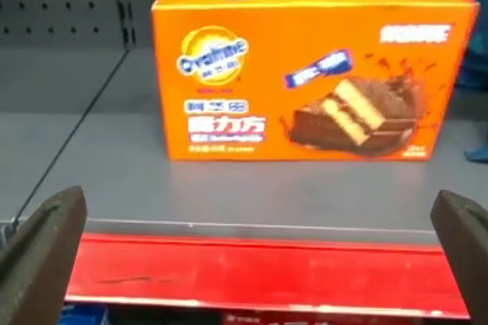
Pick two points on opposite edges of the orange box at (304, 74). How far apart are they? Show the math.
Real size ≈ 17.9 cm
Edge pixels: (159, 76), (456, 72)
Size in pixels = sqrt((456 - 159)^2 + (76 - 72)^2) = 297 px
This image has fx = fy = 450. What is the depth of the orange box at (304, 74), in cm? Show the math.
Distance = focal length * real size / size in pixels = 450 * 17.9 / 297 = 27.1 cm
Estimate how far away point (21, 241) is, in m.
0.097
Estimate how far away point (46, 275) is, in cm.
9.6
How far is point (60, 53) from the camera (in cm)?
49.5
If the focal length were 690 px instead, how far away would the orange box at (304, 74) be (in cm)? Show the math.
Distance = focal length * real size / size in pixels = 690 * 17.9 / 297 = 41.6 cm
